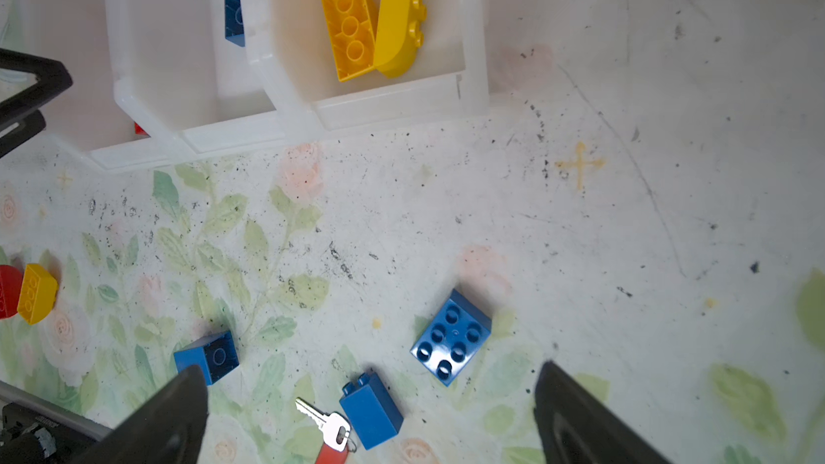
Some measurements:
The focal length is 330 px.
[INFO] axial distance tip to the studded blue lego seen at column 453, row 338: 9 cm.
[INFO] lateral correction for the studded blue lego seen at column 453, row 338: Right.
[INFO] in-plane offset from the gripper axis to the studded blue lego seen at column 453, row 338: 5 cm right and 9 cm down.
